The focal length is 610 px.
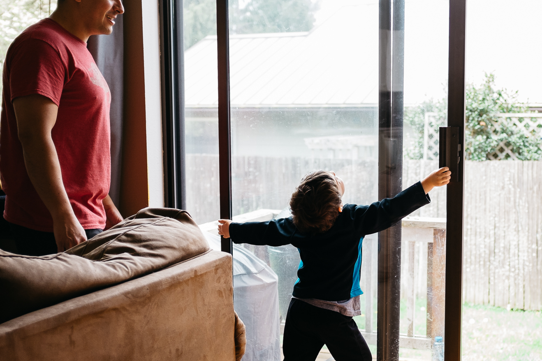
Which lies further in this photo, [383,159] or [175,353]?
[383,159]

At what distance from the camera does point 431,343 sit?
2172 mm

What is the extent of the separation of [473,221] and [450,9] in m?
2.91

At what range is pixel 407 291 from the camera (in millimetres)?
2211

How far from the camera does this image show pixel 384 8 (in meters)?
2.19

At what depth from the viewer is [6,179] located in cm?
183

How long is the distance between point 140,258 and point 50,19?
885 millimetres

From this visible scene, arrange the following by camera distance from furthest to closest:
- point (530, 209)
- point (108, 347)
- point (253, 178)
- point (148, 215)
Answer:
1. point (530, 209)
2. point (253, 178)
3. point (148, 215)
4. point (108, 347)

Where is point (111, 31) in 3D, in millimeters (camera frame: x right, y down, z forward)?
(-549, -511, 2157)

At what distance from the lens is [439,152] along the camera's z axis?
2.07m

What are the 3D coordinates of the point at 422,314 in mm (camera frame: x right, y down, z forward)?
(556, 493, 2185)

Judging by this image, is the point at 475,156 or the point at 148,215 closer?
the point at 148,215

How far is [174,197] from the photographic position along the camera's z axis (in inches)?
102

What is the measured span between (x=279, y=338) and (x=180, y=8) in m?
1.43

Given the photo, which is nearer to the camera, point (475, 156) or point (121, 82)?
point (121, 82)

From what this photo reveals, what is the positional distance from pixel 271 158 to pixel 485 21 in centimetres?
347

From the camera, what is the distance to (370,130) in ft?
7.35

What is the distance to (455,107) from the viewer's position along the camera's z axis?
2072 millimetres

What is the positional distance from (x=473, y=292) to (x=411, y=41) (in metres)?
3.17

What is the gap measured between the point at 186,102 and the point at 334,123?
0.67 m

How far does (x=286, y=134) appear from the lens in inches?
94.8

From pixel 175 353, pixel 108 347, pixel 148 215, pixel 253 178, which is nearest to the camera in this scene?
pixel 108 347

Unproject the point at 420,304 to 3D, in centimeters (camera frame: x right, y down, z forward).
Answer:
(55, 46, 219)
